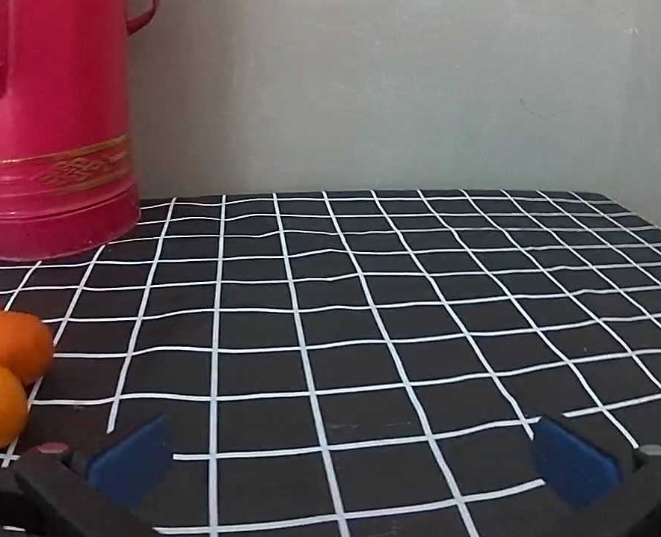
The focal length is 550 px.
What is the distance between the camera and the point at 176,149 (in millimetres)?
493

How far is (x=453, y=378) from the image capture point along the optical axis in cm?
26.4

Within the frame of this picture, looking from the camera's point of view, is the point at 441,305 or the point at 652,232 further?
the point at 652,232

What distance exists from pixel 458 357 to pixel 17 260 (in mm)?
311

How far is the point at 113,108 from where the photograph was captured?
1.244 feet

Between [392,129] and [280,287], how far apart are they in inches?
9.72

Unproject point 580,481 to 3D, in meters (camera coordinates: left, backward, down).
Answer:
(-0.049, -0.096, 0.042)

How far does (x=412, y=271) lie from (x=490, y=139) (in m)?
0.242

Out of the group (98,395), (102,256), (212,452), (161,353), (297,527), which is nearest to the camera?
(297,527)

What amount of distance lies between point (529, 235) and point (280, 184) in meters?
0.233

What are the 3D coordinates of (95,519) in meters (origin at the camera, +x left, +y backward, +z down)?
(0.032, -0.065, 0.034)

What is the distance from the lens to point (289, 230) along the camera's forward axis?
0.426 m

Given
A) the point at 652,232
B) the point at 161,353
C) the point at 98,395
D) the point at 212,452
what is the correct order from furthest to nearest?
the point at 652,232 > the point at 161,353 > the point at 98,395 > the point at 212,452

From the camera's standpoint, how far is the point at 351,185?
1.760ft

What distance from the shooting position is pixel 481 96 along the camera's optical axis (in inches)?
20.63

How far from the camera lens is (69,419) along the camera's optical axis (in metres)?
0.222

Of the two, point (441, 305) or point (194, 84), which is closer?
point (441, 305)

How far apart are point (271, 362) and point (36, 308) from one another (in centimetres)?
15.4

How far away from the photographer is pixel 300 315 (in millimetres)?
315

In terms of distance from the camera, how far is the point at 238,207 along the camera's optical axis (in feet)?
1.553

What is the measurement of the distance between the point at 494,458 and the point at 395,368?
74mm

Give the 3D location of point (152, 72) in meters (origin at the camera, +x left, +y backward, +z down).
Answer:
(0.161, -0.463, -0.176)

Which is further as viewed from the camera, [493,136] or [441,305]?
[493,136]
